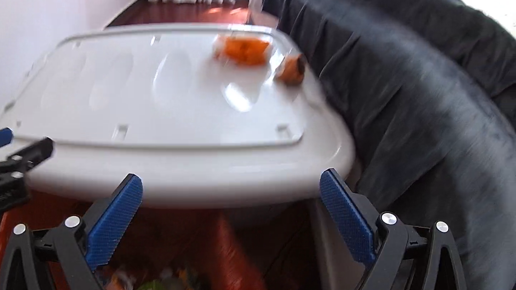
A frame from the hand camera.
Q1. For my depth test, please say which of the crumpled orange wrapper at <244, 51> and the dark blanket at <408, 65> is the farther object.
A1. the crumpled orange wrapper

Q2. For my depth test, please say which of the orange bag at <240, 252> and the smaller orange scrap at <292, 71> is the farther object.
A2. the smaller orange scrap

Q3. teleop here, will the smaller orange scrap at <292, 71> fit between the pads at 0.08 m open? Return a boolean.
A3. true

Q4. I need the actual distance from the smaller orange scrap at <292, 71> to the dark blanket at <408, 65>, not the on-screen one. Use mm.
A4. 197 mm

